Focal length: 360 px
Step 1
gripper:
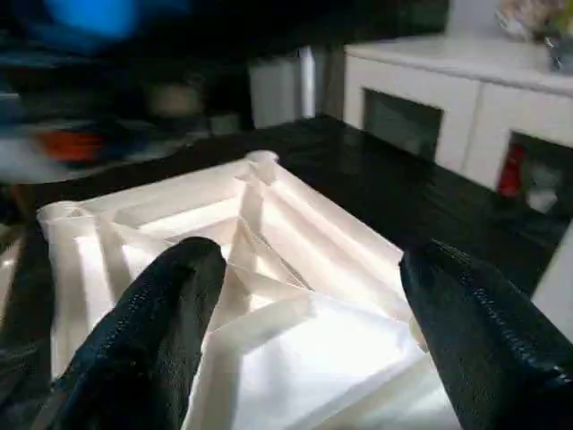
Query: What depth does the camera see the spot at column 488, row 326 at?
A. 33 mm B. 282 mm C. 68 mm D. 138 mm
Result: C
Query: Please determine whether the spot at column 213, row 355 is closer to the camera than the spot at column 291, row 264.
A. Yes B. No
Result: A
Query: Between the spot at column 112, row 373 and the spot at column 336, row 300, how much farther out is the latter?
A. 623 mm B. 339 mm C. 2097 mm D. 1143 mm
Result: B
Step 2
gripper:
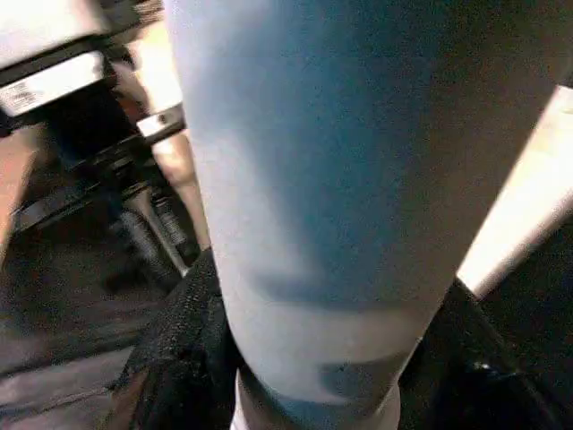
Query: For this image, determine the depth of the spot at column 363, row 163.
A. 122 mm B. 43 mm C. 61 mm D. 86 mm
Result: B
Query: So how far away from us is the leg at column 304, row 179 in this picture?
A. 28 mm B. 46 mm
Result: B
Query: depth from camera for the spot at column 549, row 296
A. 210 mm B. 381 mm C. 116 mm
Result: A
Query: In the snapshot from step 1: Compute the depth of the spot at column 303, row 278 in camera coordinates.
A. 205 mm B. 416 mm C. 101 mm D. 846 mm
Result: B
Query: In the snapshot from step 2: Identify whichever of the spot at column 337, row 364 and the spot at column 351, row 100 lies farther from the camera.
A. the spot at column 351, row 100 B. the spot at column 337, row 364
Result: B
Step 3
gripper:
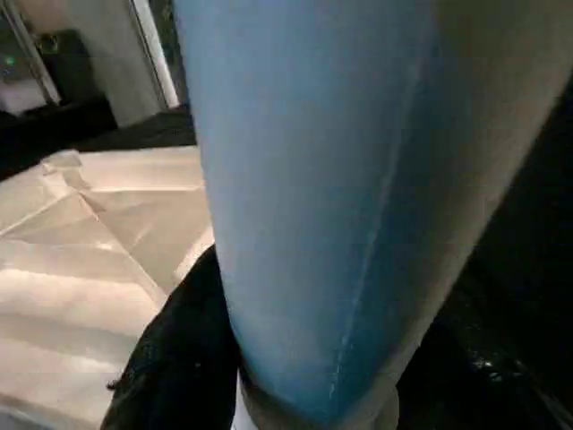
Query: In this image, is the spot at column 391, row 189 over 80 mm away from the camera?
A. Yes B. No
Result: B
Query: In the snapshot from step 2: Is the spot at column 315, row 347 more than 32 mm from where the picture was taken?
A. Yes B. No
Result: A
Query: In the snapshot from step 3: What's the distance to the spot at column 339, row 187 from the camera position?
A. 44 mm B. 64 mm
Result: A
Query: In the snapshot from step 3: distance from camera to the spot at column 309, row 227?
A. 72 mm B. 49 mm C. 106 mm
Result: B
